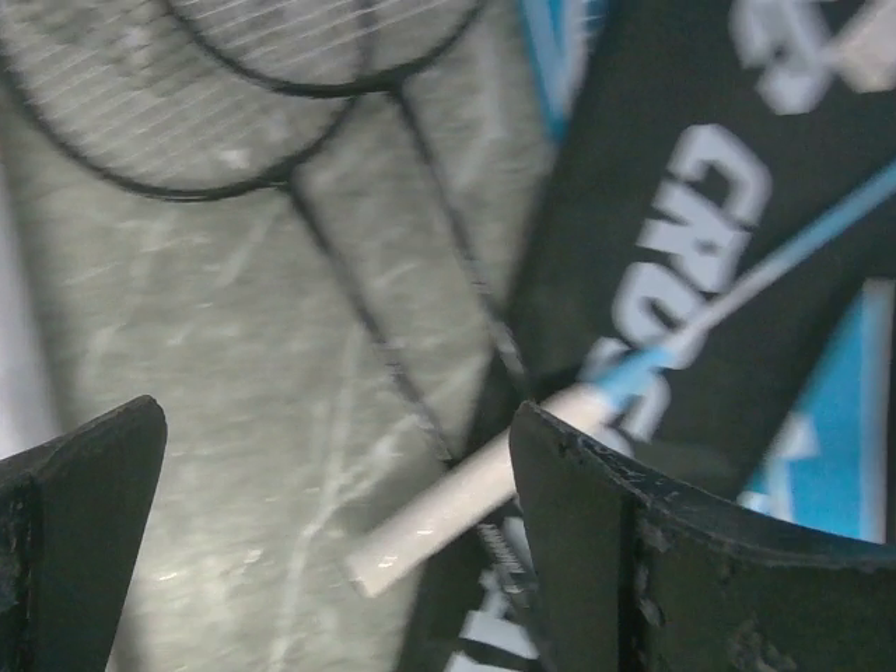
(1) Horizontally in the photo, is the path from the black cover located at <672, 83> to the white grip located at <473, 489> to the right or to the left?
A) right B) left
Solution: B)
(2) To get the white grip located at <473, 489> onto the black cover located at <672, 83>, is the required image direction down or up?
A) down B) up
Solution: B)
